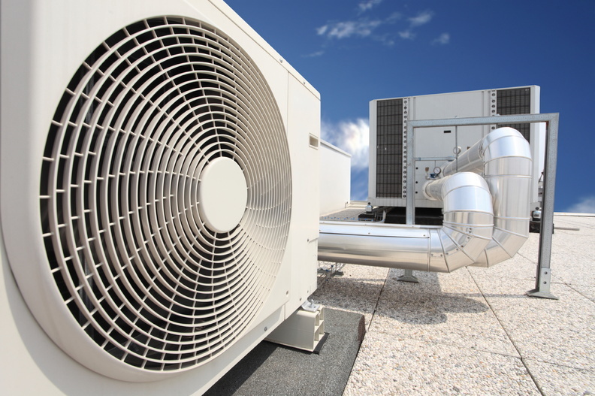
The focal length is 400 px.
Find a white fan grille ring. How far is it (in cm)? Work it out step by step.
Location: (154, 194)
Edges: (157, 368), (169, 16)
Size in the image = sqrt((169 - 157)**2 + (368 - 16)**2) = 352 px
Actual size ~ 49.6 cm
Distance from the camera = focal length * actual size / size in the image = 400 * 49.6 / 352 = 56.4 cm
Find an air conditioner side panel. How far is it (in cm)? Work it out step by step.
Location: (304, 191)
Edges: (288, 315), (302, 80)
Size in the image = sqrt((302 - 288)**2 + (315 - 80)**2) = 235 px
Actual size ~ 56.7 cm
Distance from the camera = focal length * actual size / size in the image = 400 * 56.7 / 235 = 96.5 cm
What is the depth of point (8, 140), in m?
0.438
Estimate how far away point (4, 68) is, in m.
0.439
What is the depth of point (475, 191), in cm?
132.4
